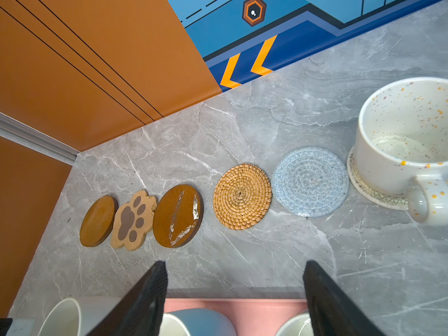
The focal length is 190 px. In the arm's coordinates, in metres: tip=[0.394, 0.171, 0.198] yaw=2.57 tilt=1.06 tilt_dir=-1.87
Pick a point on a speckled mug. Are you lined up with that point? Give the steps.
Speckled mug: pixel (421, 139)
Going straight down, the gripper lands at: (298, 276)
Error right in the picture ≈ 0.172 m
Error up in the picture ≈ 0.133 m
Picture right, in the arm's axes = (cos(yaw), sin(yaw)) = (cos(2.57), sin(2.57)) = (-0.841, 0.541)
Picture up, in the arm's axes = (-sin(yaw), cos(yaw)) = (-0.541, -0.841)
Move = error right × picture right + error up × picture up = 0.172 × (-0.841, 0.541) + 0.133 × (-0.541, -0.841) = (-0.217, -0.019) m
Target = tip + move = (0.394, 0.171) + (-0.217, -0.019) = (0.177, 0.152) m
Length of the move = √((-0.217)² + (-0.019)²) = 0.218 m
Lined up (within 0.02 m)? 0.218 ≥ 0.02, so no
